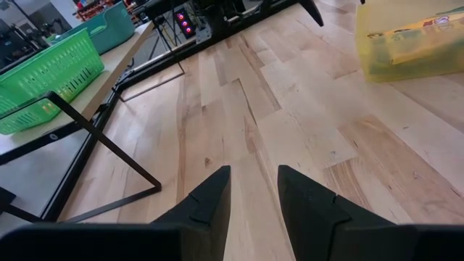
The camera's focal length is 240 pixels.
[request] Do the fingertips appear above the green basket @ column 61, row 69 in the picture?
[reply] no
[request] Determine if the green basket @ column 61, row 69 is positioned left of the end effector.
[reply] yes
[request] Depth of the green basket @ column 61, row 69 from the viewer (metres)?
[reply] 0.283 metres
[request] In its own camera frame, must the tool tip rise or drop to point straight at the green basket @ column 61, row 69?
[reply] up
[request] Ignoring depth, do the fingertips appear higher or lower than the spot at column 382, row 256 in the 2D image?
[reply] higher
